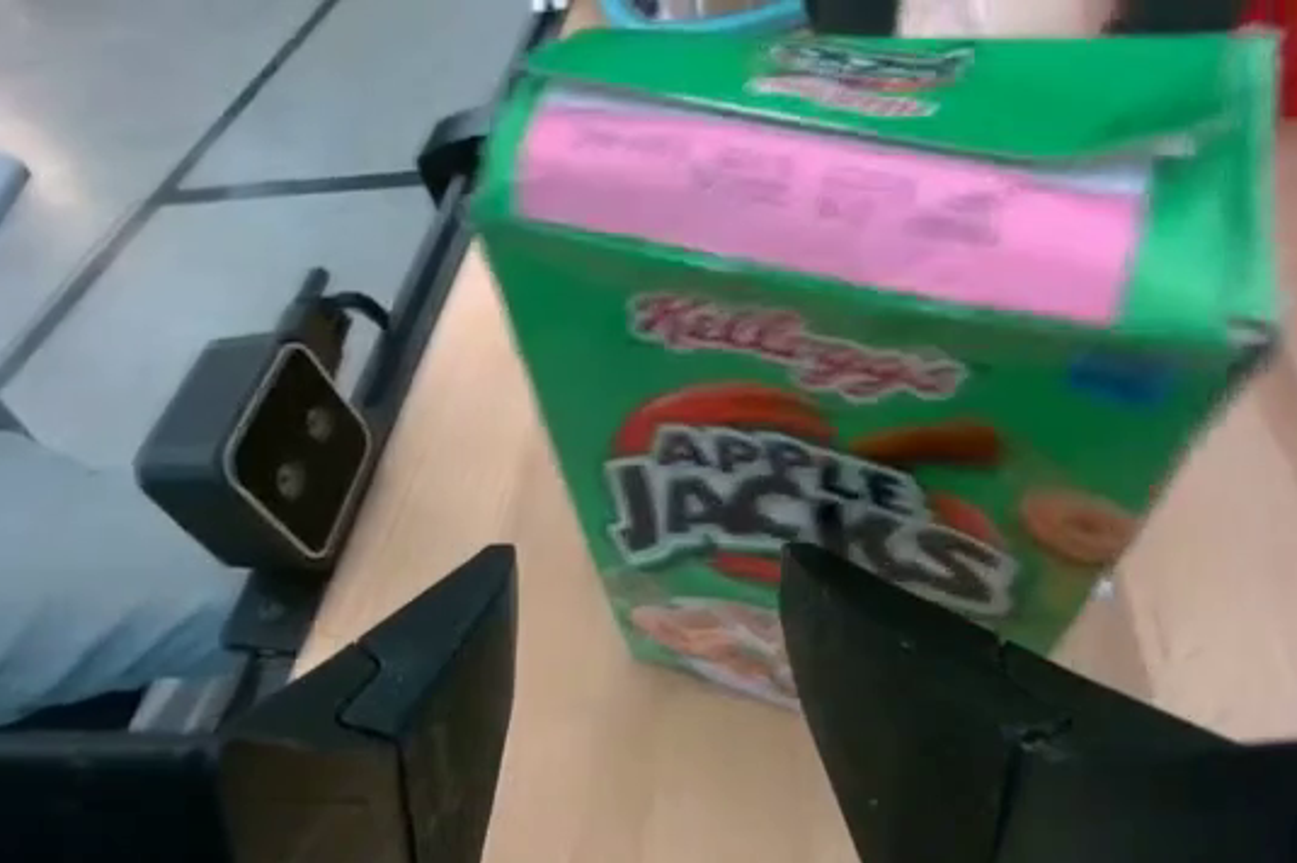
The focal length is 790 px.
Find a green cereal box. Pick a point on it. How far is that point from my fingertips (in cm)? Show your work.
Where the fingertips would meet: pixel (650, 575), depth ≈ 10.9 cm
Green cereal box: pixel (883, 258), depth ≈ 6.9 cm
Ahead = object depth − fingertip depth = 6.9 − 10.9 = -4.0 cm
Right of the fingertips ≈ 1.7 cm
Down from the fingertips ≈ -3.5 cm
Straight-line distance = √(ahead² + right² + down²) = √((-4.0)² + 1.7² + (-3.5)²) = 5.6 cm
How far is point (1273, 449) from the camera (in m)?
0.175
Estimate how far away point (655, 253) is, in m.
0.076
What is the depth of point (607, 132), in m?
0.077
